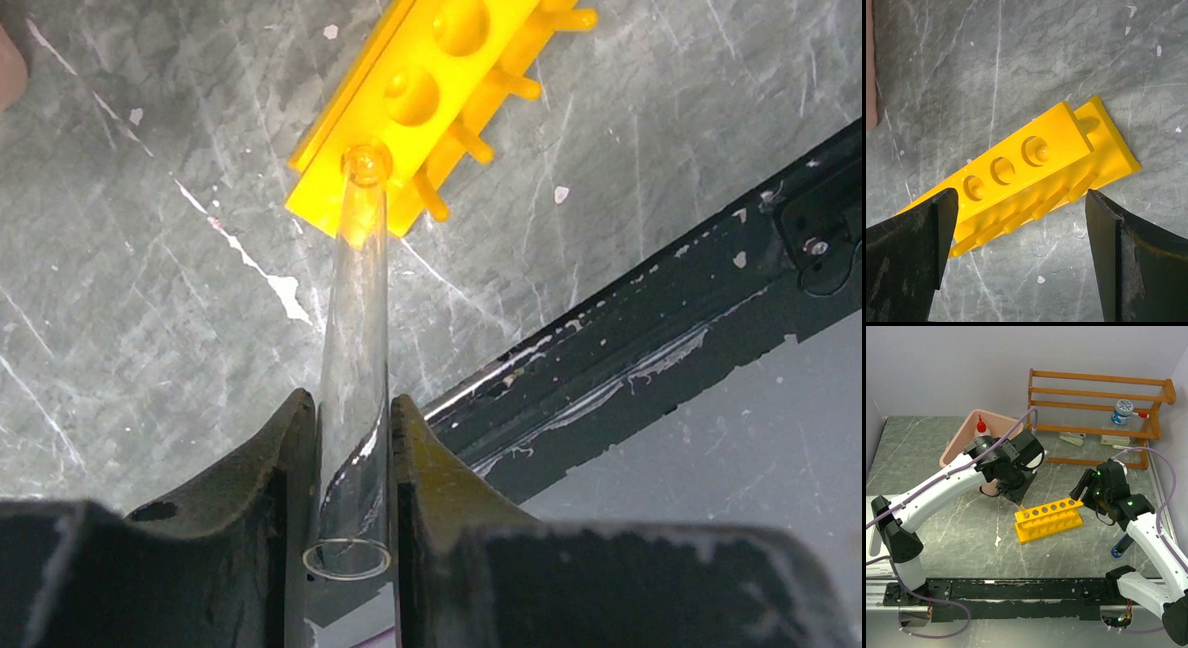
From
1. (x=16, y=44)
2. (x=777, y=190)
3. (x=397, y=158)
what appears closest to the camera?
(x=397, y=158)

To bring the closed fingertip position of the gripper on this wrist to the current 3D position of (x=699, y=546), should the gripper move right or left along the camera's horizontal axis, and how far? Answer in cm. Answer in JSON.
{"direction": "right", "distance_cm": 3.4}

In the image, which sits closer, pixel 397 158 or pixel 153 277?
pixel 397 158

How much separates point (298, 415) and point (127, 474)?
1.163 feet

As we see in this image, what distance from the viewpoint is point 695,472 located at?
478 mm

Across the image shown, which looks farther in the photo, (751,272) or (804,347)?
(804,347)

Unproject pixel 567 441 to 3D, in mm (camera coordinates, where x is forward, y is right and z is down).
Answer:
(440, 100, 86)

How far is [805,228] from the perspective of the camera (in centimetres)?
38.4

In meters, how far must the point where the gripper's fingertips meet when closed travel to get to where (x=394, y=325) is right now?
0.232

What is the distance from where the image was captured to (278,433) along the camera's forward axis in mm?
104

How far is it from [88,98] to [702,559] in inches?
13.66

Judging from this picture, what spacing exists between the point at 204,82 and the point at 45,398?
23.2cm

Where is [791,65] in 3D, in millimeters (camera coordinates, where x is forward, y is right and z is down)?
(344, 202, -146)

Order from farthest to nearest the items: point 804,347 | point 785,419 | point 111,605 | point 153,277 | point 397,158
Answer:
point 785,419, point 804,347, point 153,277, point 397,158, point 111,605

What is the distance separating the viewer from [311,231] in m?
0.342

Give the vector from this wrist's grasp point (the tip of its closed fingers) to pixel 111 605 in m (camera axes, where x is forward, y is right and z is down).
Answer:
(-0.115, 0.000, -0.001)

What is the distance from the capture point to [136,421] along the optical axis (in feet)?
1.251

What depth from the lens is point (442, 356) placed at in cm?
39.7

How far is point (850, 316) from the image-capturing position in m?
0.430

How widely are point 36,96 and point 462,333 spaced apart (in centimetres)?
27.9

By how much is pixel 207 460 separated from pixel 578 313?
10.96 inches

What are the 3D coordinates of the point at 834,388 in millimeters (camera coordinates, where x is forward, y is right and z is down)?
(461, 303, 49)

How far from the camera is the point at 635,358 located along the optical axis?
0.420 m

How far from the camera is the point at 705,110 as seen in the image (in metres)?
0.348

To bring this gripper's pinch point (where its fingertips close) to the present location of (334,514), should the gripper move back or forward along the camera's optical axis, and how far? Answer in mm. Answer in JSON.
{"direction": "back", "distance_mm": 29}

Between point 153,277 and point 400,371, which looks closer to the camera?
point 153,277

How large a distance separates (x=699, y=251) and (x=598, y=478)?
0.615 feet
